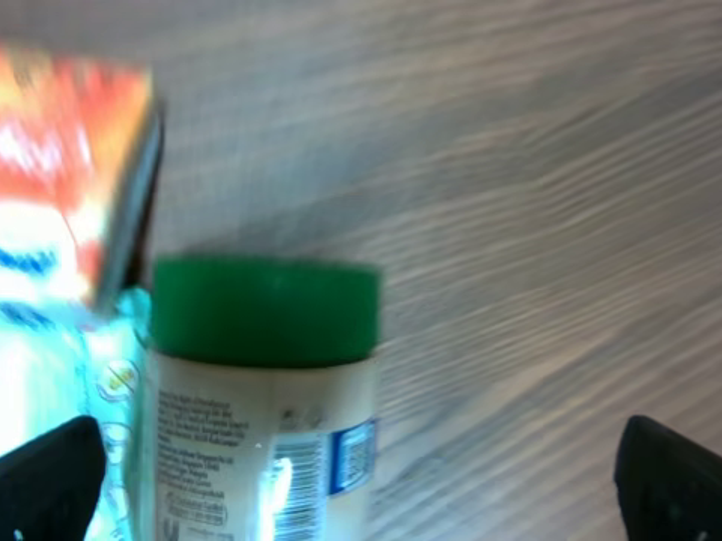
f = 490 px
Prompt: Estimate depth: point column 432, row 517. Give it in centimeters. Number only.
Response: 19.3

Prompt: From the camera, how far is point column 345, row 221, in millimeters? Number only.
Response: 181

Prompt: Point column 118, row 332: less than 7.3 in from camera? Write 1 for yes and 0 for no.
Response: 1

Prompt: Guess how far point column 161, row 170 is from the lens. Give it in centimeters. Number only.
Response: 16.8

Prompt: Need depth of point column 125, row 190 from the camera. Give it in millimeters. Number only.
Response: 146

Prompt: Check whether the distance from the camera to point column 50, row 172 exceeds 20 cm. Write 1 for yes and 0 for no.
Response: 0

